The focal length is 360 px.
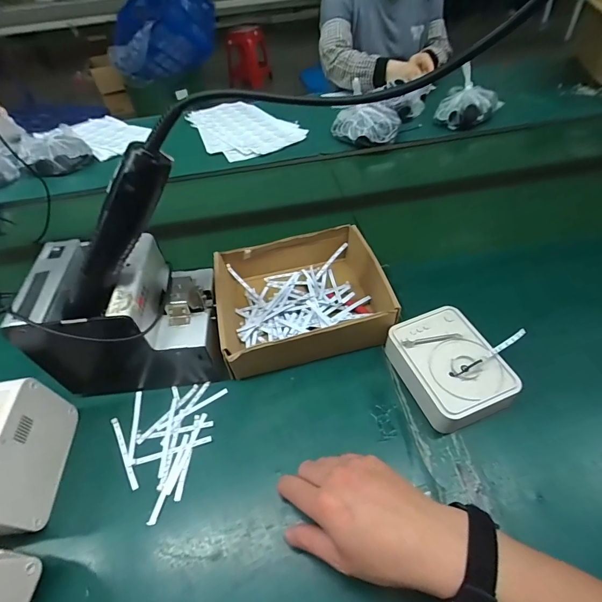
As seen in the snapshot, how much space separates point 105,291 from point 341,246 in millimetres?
329

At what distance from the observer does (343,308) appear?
49.5 cm

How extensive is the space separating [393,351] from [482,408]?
0.112m

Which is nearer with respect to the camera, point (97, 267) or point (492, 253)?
point (97, 267)

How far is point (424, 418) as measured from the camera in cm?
40.1

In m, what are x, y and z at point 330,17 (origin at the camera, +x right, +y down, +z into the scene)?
(0.090, -0.852, 1.076)

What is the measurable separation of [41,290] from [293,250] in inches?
12.43

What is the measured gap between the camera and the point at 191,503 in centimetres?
36.5

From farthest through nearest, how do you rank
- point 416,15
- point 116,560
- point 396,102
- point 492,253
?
point 416,15 > point 396,102 > point 492,253 > point 116,560

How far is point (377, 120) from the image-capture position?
0.807 m

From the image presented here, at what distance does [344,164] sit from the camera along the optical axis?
82.4 cm

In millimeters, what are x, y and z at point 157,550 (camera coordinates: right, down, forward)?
(-136, 237, 341)

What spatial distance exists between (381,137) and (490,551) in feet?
2.583

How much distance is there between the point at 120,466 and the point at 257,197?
596 millimetres

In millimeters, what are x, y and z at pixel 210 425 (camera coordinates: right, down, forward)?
(-103, 143, 411)

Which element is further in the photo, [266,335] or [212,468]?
[266,335]

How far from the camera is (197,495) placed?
36.9cm

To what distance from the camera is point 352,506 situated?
276 mm

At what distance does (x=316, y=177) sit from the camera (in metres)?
0.785

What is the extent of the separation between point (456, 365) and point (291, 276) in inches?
10.61

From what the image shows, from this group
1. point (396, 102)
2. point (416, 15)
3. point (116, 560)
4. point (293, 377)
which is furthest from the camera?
point (416, 15)

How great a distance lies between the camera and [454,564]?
9.52 inches
